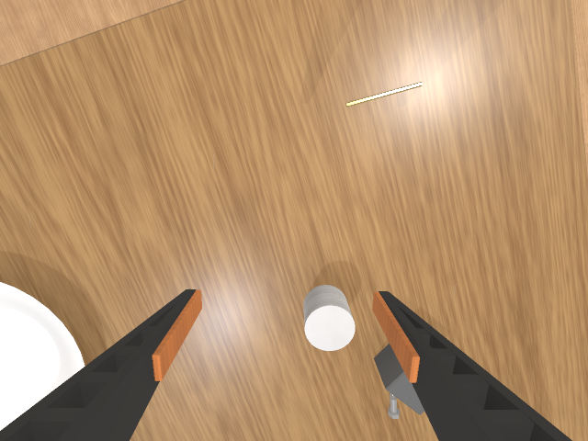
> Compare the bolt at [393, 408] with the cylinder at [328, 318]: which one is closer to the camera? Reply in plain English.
It looks like the cylinder is nearer.
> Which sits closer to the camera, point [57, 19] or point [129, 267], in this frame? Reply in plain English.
Point [129, 267] is in front.
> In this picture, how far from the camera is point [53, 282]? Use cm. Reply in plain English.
The depth is 25.1 centimeters.
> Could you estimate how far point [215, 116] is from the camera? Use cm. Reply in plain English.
Maybe 22.2 centimeters.
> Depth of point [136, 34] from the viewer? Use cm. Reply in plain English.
About 21.0 centimeters.
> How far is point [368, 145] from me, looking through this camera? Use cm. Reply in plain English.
Point [368, 145] sits about 22.5 centimeters away.
